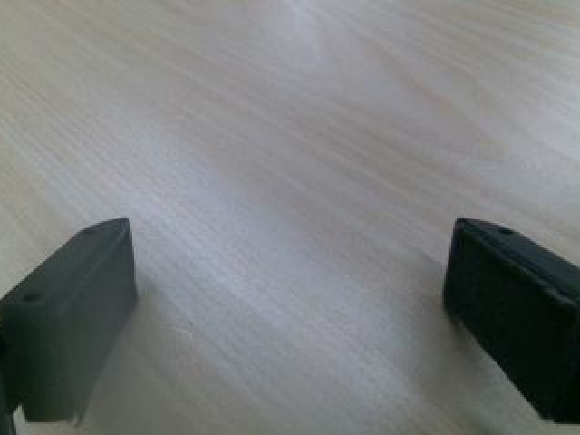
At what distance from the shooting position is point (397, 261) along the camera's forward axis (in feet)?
0.360

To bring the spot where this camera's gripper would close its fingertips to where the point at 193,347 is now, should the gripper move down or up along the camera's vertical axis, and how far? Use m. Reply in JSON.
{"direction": "down", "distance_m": 0.025}

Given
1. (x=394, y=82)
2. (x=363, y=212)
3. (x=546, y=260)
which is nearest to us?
(x=546, y=260)

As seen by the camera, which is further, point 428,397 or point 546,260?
point 428,397

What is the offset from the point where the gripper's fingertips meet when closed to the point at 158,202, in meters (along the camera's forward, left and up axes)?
(0.001, 0.037, 0.011)

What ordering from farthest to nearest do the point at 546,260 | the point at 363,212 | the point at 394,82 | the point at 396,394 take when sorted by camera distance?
the point at 394,82
the point at 363,212
the point at 396,394
the point at 546,260

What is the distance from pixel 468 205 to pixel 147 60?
120 mm

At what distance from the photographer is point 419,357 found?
9.8 cm

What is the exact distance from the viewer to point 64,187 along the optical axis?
114mm

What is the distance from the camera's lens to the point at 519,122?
13.7 centimetres

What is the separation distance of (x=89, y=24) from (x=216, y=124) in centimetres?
7.5

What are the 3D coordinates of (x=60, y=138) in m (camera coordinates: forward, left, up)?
(0.122, 0.075, 0.026)

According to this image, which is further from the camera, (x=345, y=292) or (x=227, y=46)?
(x=227, y=46)

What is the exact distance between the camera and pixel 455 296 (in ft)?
0.314

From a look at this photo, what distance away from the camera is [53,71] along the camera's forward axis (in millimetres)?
137

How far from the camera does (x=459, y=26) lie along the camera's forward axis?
161 mm

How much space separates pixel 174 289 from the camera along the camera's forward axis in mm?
101

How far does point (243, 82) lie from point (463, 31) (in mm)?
89

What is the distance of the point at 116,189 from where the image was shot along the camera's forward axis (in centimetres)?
11.5

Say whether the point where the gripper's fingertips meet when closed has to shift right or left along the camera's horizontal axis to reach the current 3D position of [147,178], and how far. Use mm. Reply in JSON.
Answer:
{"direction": "left", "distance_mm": 42}

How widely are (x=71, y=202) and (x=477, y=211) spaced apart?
0.391 ft

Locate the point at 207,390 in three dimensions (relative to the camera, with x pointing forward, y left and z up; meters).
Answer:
(0.091, 0.019, -0.041)

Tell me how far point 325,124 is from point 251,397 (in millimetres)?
86

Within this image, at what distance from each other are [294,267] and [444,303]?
4.0 cm

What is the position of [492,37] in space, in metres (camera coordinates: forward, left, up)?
(0.158, -0.078, 0.070)

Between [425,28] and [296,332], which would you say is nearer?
[296,332]

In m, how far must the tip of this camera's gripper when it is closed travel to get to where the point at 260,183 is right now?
0.019
